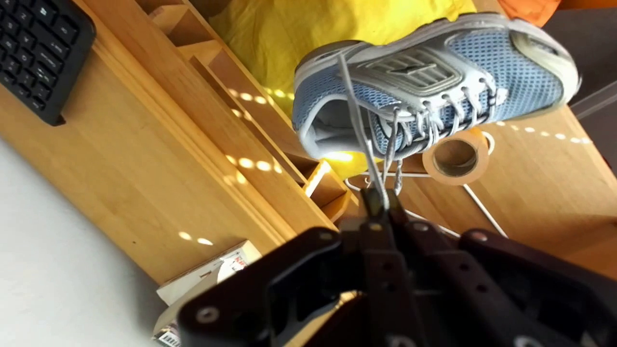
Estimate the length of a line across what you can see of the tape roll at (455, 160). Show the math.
Actual span ≈ 11.9 cm
Edges: (427, 172), (488, 147)
Span in pixels = √((488 - 427)² + (172 - 147)²) = 66 px
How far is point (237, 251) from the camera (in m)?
0.40
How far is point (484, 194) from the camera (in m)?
0.73
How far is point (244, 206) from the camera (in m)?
0.39
